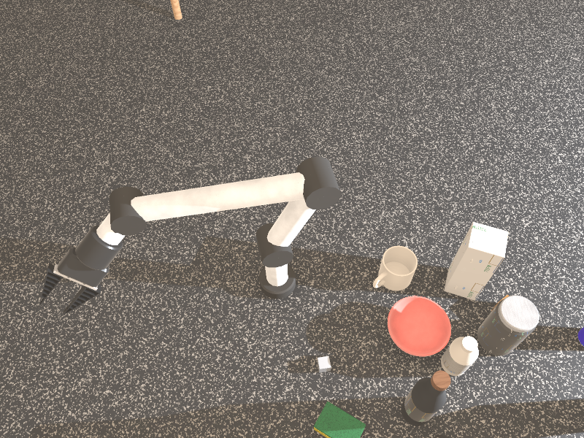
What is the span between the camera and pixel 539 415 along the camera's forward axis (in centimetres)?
101.6

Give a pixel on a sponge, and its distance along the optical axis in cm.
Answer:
(338, 423), 98.5 cm

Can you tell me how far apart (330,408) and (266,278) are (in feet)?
1.056

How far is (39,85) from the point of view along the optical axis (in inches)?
63.39

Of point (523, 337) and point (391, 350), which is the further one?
point (391, 350)

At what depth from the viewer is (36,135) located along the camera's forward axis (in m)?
1.484

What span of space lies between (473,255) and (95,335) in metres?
0.857

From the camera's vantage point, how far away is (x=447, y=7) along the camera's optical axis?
5.934ft

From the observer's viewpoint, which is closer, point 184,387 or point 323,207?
point 323,207

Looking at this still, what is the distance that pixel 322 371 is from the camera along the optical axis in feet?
3.497

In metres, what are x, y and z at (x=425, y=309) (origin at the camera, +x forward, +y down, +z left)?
(1.123, 0.208, -0.305)

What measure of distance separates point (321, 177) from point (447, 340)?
1.554 feet

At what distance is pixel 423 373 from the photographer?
106.7cm

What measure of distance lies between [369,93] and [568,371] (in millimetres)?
951

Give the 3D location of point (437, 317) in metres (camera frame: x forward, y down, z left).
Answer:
(1.108, 0.221, -0.329)

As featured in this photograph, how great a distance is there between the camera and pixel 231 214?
1.310 m

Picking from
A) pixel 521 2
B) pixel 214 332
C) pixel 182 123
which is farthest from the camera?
pixel 521 2

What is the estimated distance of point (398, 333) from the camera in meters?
1.112
